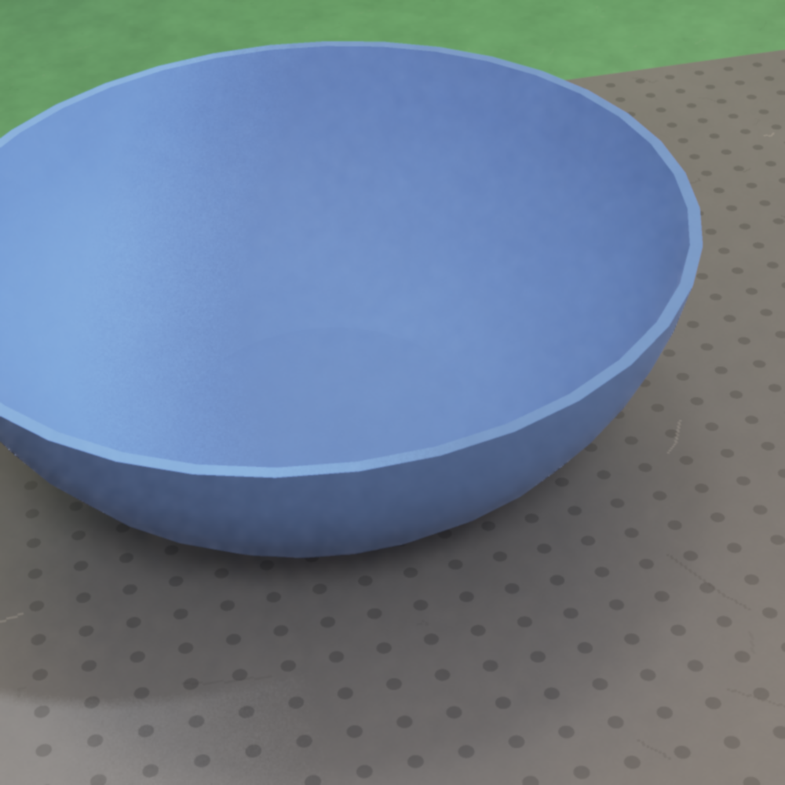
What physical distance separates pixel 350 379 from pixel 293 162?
0.246ft

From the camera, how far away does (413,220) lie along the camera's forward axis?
1.557ft

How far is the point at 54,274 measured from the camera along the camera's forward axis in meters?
0.442

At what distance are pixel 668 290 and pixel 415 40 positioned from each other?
1.786 metres

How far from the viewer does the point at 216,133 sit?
0.473 m

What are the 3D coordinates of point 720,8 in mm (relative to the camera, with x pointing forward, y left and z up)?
(2158, -442, 518)

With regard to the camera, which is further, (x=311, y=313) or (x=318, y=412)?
(x=311, y=313)

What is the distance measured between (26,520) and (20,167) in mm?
98

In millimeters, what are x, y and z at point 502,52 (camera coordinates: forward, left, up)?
(2084, -144, 443)

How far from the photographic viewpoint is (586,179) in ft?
1.450

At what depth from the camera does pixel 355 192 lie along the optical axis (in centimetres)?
47.9

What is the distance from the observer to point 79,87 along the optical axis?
205.6 cm

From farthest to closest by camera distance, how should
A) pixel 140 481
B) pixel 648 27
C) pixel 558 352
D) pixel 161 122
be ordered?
pixel 648 27
pixel 161 122
pixel 558 352
pixel 140 481

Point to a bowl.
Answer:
(329,290)

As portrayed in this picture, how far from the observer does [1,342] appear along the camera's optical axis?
0.413m

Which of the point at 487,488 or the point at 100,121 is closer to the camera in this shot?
the point at 487,488

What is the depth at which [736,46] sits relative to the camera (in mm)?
2068

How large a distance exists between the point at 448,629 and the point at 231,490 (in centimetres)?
7.7
